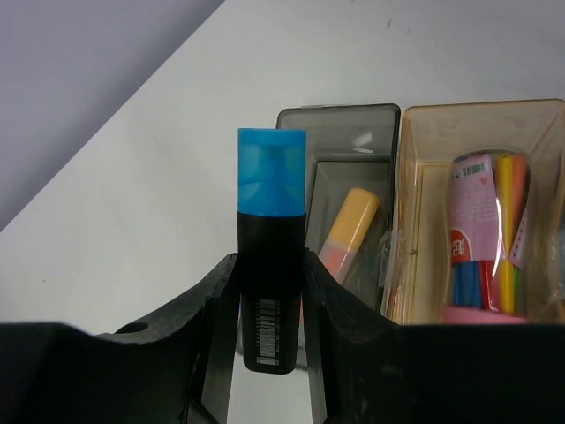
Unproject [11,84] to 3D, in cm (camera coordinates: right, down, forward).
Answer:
(-27.9, -13.3, 35.2)

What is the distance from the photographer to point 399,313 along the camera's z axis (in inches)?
8.93

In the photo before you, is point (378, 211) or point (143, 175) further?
point (143, 175)

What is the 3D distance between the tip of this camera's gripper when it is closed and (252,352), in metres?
0.038

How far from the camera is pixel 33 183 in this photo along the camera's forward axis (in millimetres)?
441

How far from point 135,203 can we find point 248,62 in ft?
0.612

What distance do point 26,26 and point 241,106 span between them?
214 mm

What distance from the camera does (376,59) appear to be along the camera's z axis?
0.303 m

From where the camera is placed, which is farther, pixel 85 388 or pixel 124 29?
pixel 124 29

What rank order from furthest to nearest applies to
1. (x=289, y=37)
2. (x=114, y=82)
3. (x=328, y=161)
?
(x=114, y=82), (x=289, y=37), (x=328, y=161)

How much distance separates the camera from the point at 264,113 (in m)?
0.330

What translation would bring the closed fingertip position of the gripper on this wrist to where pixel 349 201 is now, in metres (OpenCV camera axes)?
(0.051, -0.028, 0.099)

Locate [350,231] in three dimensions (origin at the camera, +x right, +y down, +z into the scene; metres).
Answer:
(0.046, 0.012, 0.242)

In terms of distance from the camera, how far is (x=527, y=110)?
18.3 centimetres

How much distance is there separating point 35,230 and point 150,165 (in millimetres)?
172

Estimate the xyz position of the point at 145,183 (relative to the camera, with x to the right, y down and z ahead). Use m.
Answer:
(-0.145, -0.033, 0.362)

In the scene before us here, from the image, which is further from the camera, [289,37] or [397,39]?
[289,37]

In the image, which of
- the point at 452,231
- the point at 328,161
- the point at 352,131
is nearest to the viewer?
the point at 452,231

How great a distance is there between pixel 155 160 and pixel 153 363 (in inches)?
13.71

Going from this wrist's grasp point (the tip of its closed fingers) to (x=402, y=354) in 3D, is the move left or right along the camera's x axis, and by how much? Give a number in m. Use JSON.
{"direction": "right", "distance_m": 0.016}

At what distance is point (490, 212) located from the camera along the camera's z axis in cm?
19.4

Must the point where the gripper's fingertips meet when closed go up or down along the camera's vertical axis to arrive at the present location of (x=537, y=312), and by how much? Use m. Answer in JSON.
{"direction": "down", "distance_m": 0.031}

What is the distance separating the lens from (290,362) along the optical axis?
141 mm

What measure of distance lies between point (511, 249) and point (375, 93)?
0.167 meters

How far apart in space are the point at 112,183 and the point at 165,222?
96 mm

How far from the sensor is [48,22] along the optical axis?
0.334 m

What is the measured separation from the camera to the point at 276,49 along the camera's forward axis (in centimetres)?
34.9
